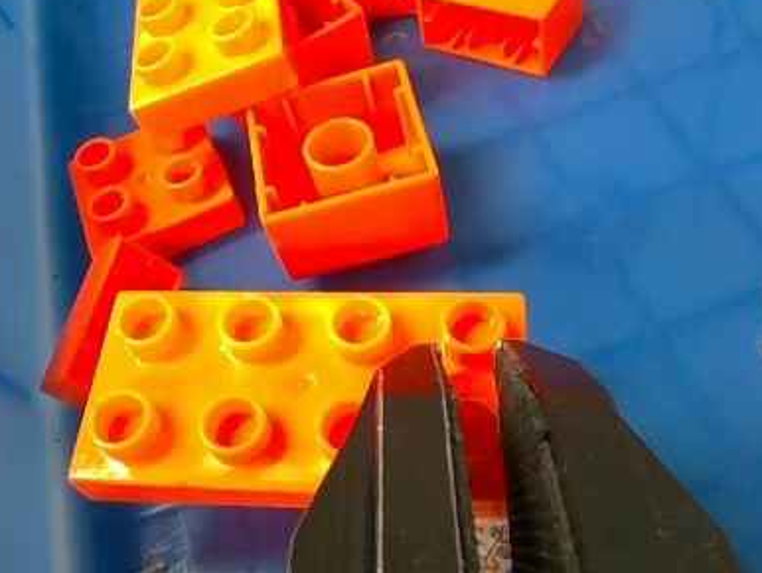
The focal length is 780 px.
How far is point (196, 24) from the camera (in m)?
0.152
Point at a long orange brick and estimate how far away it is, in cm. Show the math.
Position in the image: (304, 394)
Opposite edges: (297, 506), (299, 293)
Size in the image = √((299 − 297)² + (506 − 293)²) = 213 px
Actual size ≈ 3.1 cm
Depth = focal length × actual size / size in the image = 780 × 3.1 / 213 = 11.4 cm
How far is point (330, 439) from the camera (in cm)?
10.3
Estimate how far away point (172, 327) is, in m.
0.112
